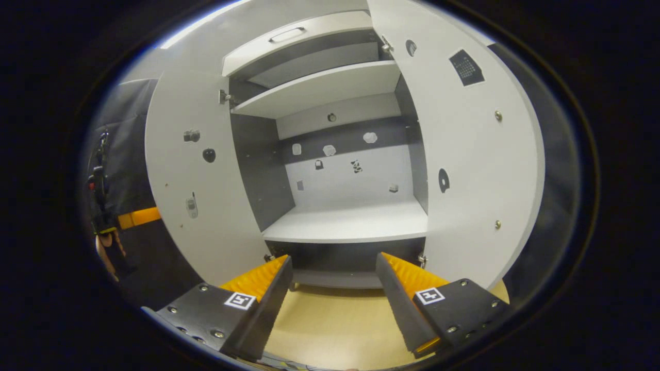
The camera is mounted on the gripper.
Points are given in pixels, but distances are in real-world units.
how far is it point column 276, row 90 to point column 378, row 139 Around 348 millimetres
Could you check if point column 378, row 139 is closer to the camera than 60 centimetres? Yes
